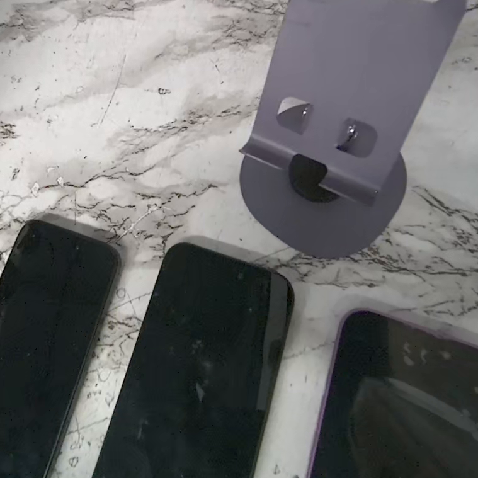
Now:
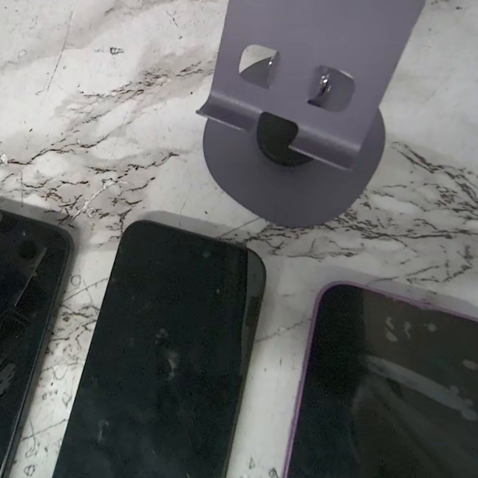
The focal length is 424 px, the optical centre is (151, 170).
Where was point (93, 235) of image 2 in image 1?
[138, 253]
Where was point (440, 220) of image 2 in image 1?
[456, 259]
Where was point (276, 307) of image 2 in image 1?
[303, 328]
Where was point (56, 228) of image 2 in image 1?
[105, 246]
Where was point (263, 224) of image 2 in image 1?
[292, 253]
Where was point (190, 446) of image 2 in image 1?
[221, 448]
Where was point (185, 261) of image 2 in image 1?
[221, 281]
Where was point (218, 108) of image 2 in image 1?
[256, 147]
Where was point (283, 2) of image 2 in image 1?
[317, 64]
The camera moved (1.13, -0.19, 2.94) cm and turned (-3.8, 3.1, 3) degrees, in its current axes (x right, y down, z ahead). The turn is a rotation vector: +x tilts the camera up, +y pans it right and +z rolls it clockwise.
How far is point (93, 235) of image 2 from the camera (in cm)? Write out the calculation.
Same point in image 1: (138, 253)
Lens distortion: small, but non-square pixels can throw off triangulation
Depth: about 22.8 cm
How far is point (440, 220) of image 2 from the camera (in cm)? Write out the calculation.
Same point in image 1: (456, 259)
Lens distortion: small, but non-square pixels can throw off triangulation
Depth: about 19.0 cm
